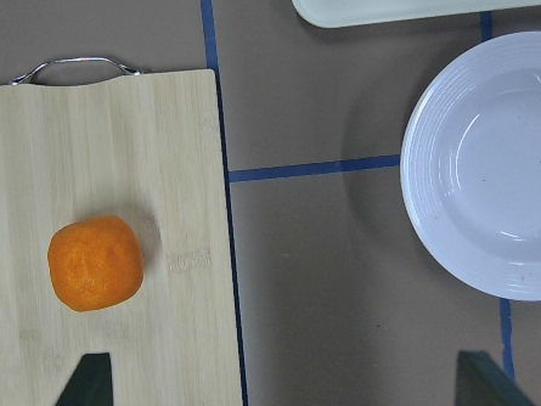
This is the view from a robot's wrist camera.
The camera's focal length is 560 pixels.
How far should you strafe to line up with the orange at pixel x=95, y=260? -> left by 4.7 inches
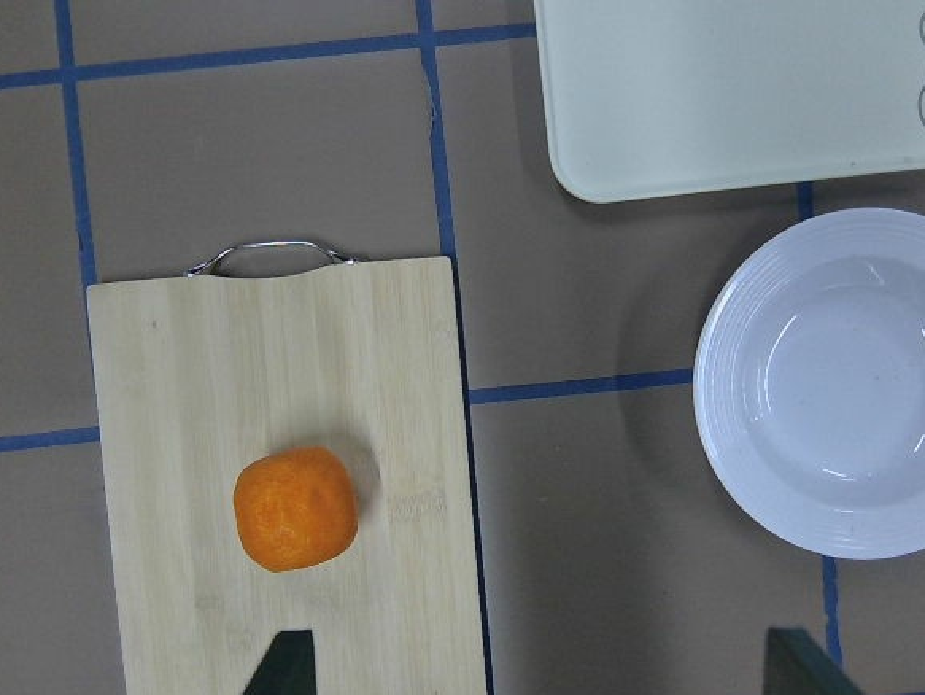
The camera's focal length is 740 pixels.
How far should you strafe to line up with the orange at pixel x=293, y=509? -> left by 4.7 inches
